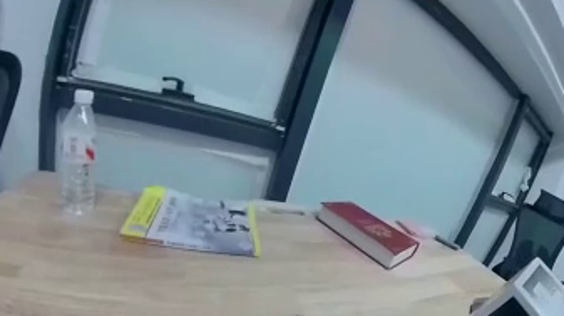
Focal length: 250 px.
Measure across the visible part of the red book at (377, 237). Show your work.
Real size: about 28.2 cm
Edge pixels: (325, 203), (407, 257)
Size in pixels = sqrt((407 - 325)^2 + (257 - 203)^2) = 98 px
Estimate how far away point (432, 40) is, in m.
1.185
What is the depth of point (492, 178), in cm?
185.3
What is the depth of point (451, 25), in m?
1.150
